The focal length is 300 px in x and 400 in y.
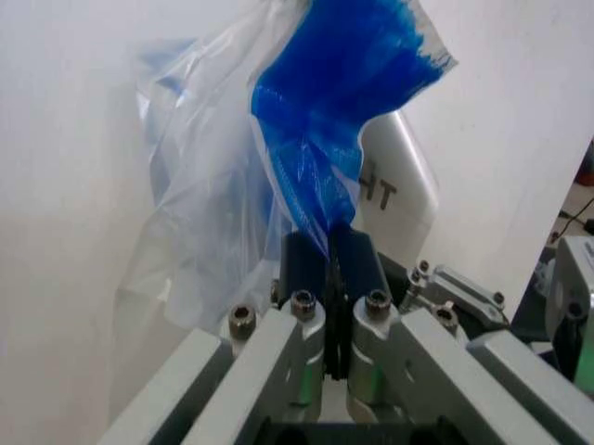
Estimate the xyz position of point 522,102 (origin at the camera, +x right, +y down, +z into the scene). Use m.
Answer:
(0.310, -0.127, 0.405)

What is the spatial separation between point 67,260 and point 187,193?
0.13m

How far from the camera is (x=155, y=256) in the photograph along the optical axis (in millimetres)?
303

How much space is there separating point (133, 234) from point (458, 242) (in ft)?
1.45

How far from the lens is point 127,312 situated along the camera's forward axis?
0.32 metres

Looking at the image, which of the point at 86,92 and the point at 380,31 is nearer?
the point at 380,31

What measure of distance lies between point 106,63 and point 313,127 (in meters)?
0.21

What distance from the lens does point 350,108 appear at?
11.5 centimetres

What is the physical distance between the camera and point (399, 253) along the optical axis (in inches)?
14.30

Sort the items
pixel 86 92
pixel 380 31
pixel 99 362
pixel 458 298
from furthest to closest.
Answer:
pixel 99 362, pixel 86 92, pixel 458 298, pixel 380 31

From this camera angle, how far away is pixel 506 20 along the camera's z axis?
1.156 feet

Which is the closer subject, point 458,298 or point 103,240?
point 458,298

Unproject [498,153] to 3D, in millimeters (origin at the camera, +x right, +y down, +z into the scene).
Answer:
(290, -78, 423)

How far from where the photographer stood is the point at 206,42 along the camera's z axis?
0.25m

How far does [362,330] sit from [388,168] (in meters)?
0.26

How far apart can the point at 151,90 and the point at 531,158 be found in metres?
0.52

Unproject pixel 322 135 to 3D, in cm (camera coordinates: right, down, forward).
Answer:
(1.1, -2.7, 11.8)

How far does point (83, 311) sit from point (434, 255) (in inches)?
17.71

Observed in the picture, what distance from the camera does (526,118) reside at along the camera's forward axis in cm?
41.9

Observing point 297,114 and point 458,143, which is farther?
point 458,143

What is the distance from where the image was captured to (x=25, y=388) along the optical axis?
1.025 feet

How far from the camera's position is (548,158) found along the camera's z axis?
466 millimetres

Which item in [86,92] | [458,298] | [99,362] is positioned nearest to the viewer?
[458,298]
